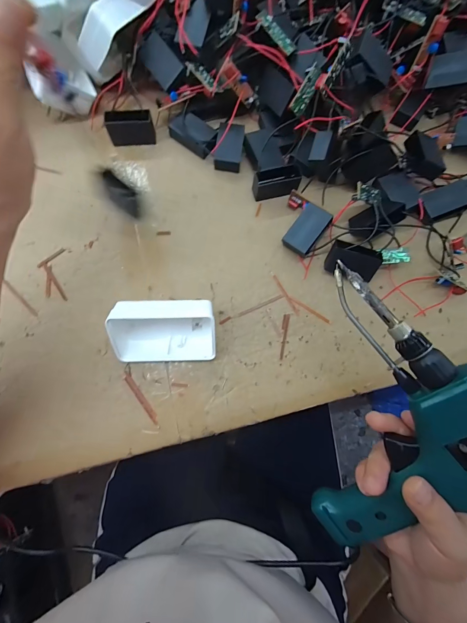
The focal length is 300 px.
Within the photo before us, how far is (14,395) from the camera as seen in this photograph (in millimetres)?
278

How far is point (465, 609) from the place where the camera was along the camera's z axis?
0.22m

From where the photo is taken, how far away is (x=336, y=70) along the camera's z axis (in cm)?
26.0

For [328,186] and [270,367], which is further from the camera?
[328,186]

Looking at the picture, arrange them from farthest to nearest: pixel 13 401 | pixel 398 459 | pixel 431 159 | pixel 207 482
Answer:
pixel 207 482 > pixel 431 159 > pixel 13 401 > pixel 398 459

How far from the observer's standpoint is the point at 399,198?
12.30 inches

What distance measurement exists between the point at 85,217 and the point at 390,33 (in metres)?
0.37

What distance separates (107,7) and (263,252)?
0.26 metres

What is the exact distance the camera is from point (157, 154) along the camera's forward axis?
0.33m

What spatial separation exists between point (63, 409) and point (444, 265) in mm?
409

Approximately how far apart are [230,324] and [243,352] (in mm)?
31

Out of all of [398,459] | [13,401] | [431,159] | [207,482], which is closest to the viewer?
[398,459]

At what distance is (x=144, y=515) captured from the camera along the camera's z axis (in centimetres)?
43.1

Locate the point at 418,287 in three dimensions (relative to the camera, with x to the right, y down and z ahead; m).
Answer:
(0.199, -0.025, 0.319)

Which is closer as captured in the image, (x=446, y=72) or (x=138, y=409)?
(x=138, y=409)

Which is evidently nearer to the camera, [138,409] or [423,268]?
[138,409]

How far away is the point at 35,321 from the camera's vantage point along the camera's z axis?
293 mm

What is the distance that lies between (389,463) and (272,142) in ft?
1.05

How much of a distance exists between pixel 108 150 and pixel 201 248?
155 mm

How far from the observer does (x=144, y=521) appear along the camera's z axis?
0.43 meters

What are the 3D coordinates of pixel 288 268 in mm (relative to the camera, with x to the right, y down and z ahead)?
(58, -45, 313)

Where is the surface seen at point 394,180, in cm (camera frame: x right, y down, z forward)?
(17.1, -14.0, 31.6)

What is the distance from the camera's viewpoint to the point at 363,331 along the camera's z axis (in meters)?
0.21
